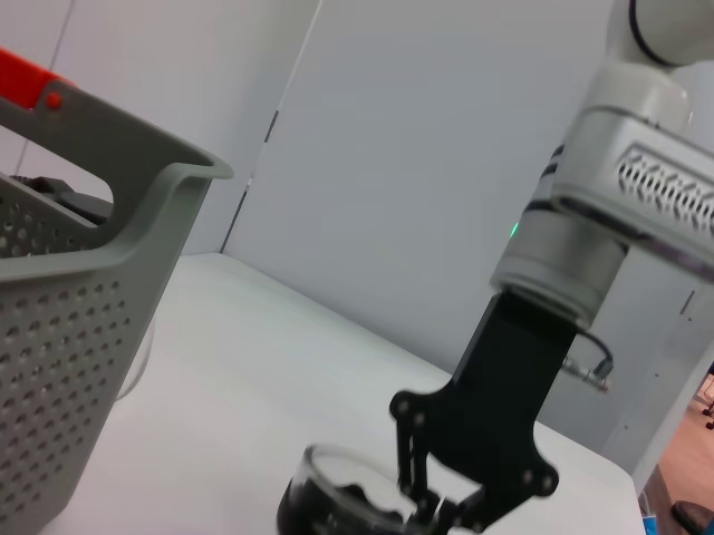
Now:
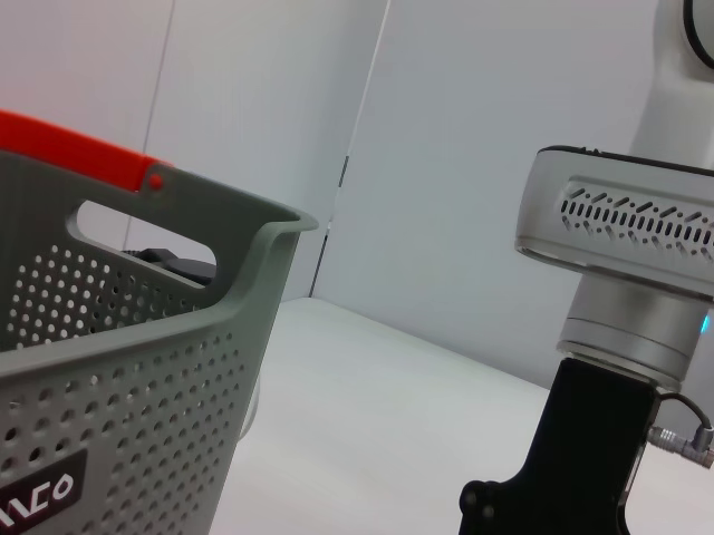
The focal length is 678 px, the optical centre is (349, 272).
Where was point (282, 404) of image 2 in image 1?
[175, 362]
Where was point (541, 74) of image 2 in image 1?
[483, 57]
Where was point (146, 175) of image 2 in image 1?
[44, 92]
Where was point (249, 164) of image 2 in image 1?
[169, 102]
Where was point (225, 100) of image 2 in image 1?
[150, 28]
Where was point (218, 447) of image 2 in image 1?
[90, 406]
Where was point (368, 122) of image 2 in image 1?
[303, 78]
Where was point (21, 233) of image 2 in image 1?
out of view
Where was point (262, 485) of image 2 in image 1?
[141, 447]
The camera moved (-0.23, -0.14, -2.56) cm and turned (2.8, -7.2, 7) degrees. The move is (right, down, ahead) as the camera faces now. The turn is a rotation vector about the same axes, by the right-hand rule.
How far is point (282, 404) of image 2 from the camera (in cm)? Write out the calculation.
Same point in image 1: (175, 362)
Lens distortion: small
Corrected for the turn = (175, 362) rotated by (-2.8, 7.2, -7) degrees = (276, 409)
Shift in x = 276 - 282 = -6 px, too small to triangulate
Estimated depth ~ 58.5 cm
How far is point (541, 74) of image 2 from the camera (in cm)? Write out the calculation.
Same point in image 1: (483, 57)
Lens distortion: small
Corrected for the turn = (483, 57) rotated by (-2.8, 7.2, -7) degrees = (545, 67)
Shift in y = 67 - 74 = -7 px, too small to triangulate
Estimated depth ~ 83.6 cm
